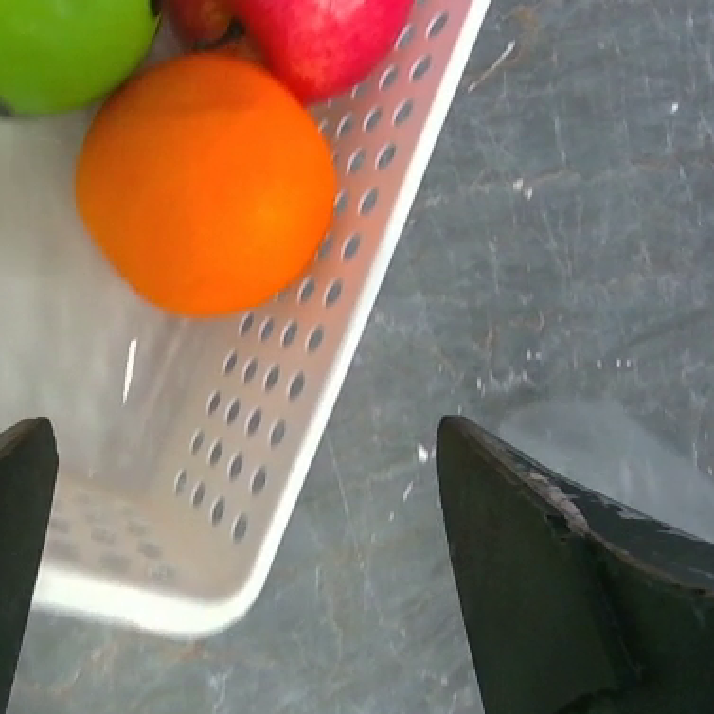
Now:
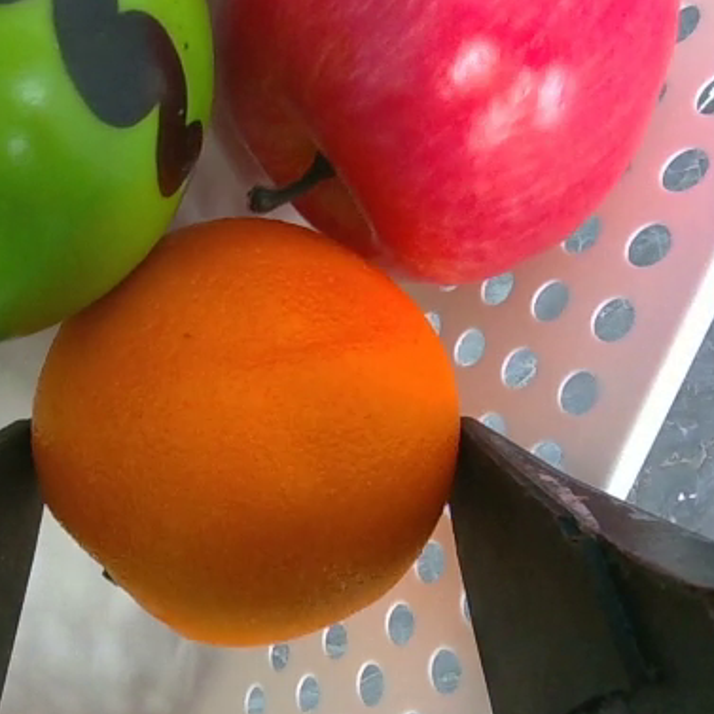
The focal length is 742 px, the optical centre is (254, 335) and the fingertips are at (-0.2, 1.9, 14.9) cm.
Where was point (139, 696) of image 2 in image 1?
[114, 454]
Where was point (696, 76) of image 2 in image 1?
out of view
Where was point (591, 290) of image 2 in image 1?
[393, 102]
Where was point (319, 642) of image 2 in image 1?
[238, 378]
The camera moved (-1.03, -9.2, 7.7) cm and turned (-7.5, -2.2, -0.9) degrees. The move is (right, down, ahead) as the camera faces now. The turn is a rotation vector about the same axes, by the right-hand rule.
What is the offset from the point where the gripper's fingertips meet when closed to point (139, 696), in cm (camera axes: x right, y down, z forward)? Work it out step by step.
Same point in image 1: (114, 454)
Lens distortion: small
Corrected for the turn = (114, 454) rotated by (7.5, 2.2, 0.9) degrees = (144, 353)
Disparity in y = 353 - 696 = -343 px
Pixels from centre = 353 - 335 = 18 px
Depth = (focal length * move down - pixels from centre * move ahead) / disparity = (742 * (-9.2) - 18 * 7.7) / (-343) = (-6826.4 - 138.6) / (-343) = -6965 / (-343) = 20.3 cm
Right of the camera = (x - centre x) * depth / focal length = (139 - 254) * 20.3 / 742 = -3.1 cm
Down from the camera = (y - centre y) * depth / focal length = (696 - 335) * 20.3 / 742 = 9.9 cm
From the fingertips = (right, down, depth) - fingertips = (-3.1, 9.9, 20.3) - (-0.2, 1.9, 14.9) = (-2.9, 8.0, 5.4) cm
If I closed now, would that point be between the fingertips? no
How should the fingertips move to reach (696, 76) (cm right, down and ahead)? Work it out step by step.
Same point in image 1: out of view, so can't triangulate
Depth ≈ 13.1 cm
Right of the camera = (x - centre x) * depth / focal length = (696 - 254) * 13.1 / 742 = 7.8 cm
Down from the camera = (y - centre y) * depth / focal length = (76 - 335) * 13.1 / 742 = -4.6 cm
From the fingertips = (right, down, depth) - fingertips = (7.8, -4.6, 13.1) - (-0.2, 1.9, 14.9) = (8.0, -6.5, -1.8) cm
If I closed now, would that point be between the fingertips? no
